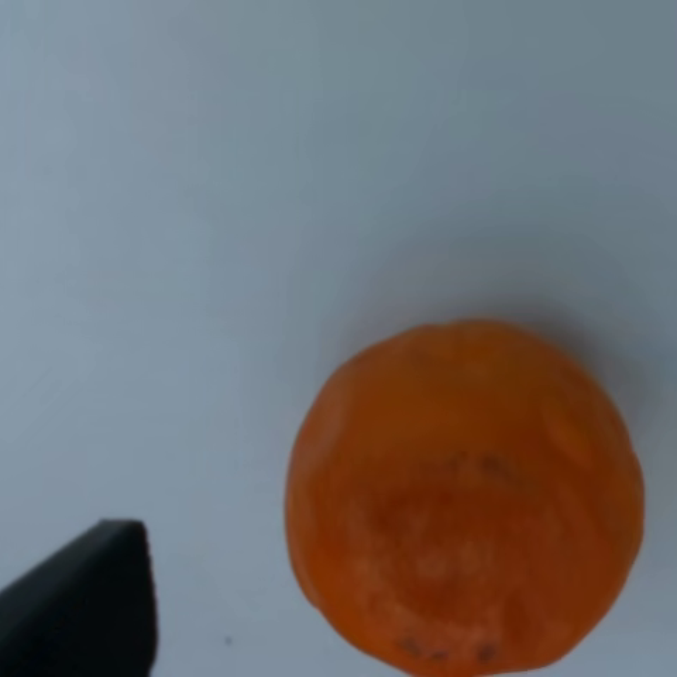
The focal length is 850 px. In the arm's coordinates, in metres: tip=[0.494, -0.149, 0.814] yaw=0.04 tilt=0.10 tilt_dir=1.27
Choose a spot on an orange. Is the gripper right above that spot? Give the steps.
Orange: pixel (466, 495)
Going straight down, the gripper lands at: (462, 445)
Gap right in the picture: about 0.001 m
Gap up in the picture: about -0.008 m
Picture right, in the arm's axes = (cos(yaw), sin(yaw)) = (cos(0.04), sin(0.04)) = (0.999, 0.040)
Picture up, in the arm's axes = (-sin(yaw), cos(yaw)) = (-0.040, 0.999)
Move = gap right * picture right + gap up * picture up = 0.001 * (0.999, 0.040) + (-0.008) * (-0.040, 0.999) = (0.001, -0.008) m
Target = tip + move = (0.494, -0.149) + (0.001, -0.008) = (0.495, -0.157) m
Distance to move = sqrt(0.001^2 + (-0.008)^2) = 0.008 m
Lined up (within 0.02 m)? 0.008 < 0.02, so yes
